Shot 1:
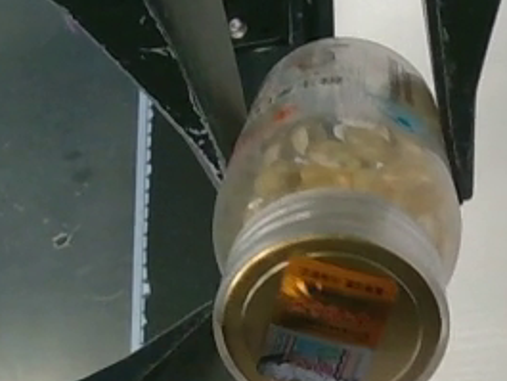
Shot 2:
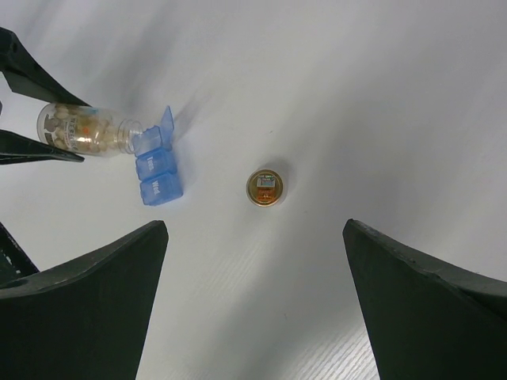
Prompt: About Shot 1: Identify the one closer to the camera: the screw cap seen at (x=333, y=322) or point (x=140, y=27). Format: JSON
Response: {"answer": "screw cap seen at (x=333, y=322)"}

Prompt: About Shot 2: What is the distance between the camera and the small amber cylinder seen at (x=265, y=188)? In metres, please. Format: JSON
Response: {"answer_m": 0.307}

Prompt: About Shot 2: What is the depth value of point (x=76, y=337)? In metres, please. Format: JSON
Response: {"answer_m": 0.076}

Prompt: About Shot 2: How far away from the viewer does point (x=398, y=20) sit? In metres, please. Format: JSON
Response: {"answer_m": 0.300}

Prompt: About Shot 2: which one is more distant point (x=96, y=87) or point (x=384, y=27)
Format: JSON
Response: {"answer": "point (x=96, y=87)"}

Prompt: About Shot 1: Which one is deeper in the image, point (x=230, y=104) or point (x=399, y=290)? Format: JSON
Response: {"answer": "point (x=230, y=104)"}

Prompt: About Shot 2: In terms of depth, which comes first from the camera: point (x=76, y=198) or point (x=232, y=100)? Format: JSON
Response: {"answer": "point (x=232, y=100)"}

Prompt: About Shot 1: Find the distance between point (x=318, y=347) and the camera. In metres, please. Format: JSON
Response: {"answer_m": 0.126}

